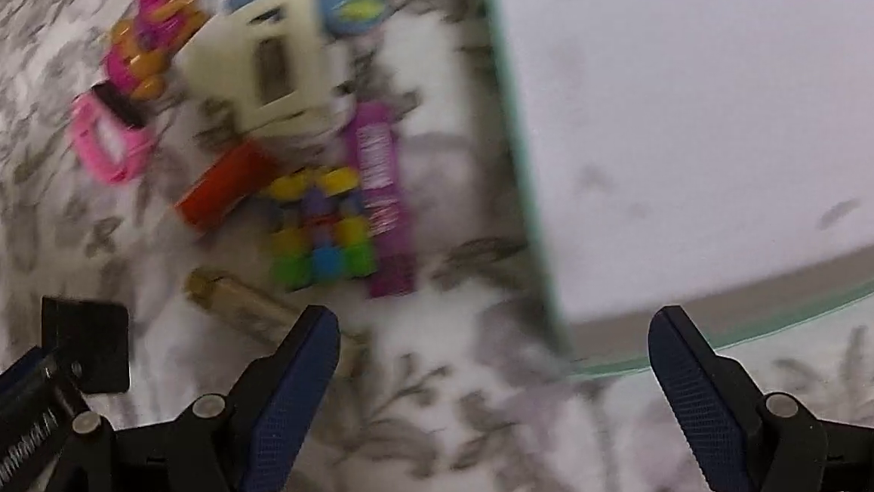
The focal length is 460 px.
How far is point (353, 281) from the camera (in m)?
0.193
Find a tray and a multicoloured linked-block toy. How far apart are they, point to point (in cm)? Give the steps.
Tray: at (755, 131), depth ≈ 19.0 cm
Multicoloured linked-block toy: at (323, 233), depth ≈ 18.7 cm
Offset across the image ≈ 20.0 cm
Depth offset = 19.0 - 18.7 = 0.3 cm
Total distance = sqrt(offset across the image^2 + depth offset^2) = sqrt(20.0^2 + 0.3^2) = 20.0 cm
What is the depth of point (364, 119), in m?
0.199
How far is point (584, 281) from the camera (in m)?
0.184
